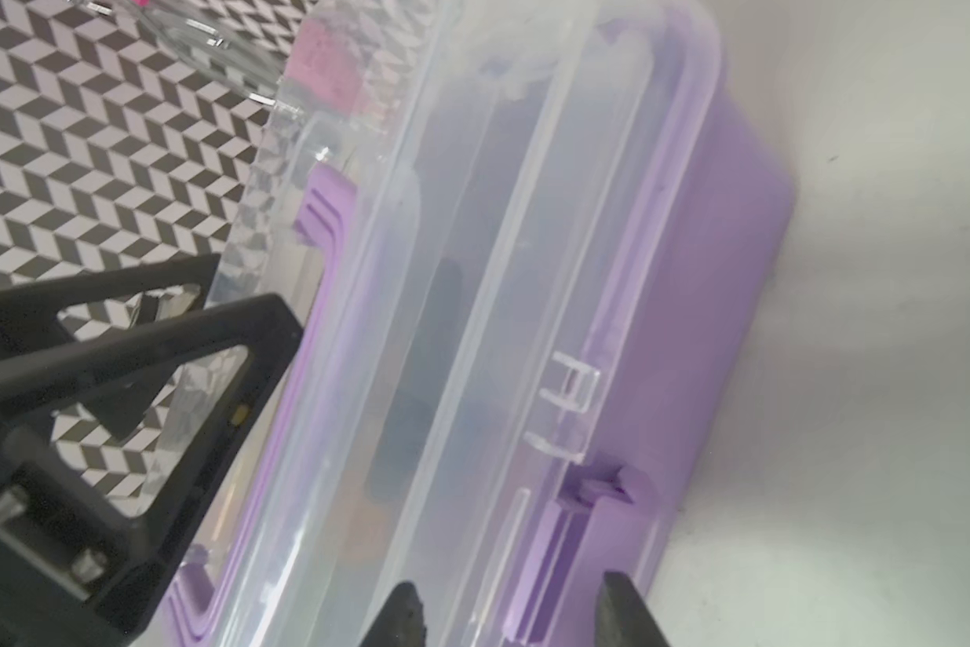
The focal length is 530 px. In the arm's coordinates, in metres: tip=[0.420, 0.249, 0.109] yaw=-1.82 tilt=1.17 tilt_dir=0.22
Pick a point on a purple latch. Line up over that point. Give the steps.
Purple latch: at (573, 553)
Going straight down, the gripper lands at: (715, 605)
Error right in the image: about -0.007 m
Error up in the image: about 0.010 m
Image right, in the arm's axes = (cos(yaw), sin(yaw)) = (cos(-1.82), sin(-1.82)) = (-0.247, -0.969)
Image up, in the arm's axes = (-sin(yaw), cos(yaw)) = (0.969, -0.247)
Move = error right * image right + error up * image up = -0.007 * (-0.247, -0.969) + 0.010 * (0.969, -0.247) = (0.011, 0.004) m
Goal = tip + move = (0.420, 0.249) + (0.011, 0.004) = (0.431, 0.253) m
Length of the move = sqrt(0.011^2 + 0.004^2) = 0.012 m
Lined up already (within 0.02 m)? 0.012 < 0.02, so yes
